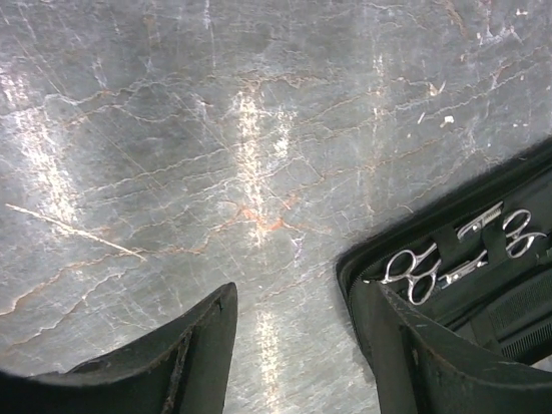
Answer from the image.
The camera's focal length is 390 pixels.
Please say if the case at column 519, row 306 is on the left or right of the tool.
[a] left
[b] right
b
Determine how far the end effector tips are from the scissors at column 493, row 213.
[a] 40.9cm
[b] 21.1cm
b
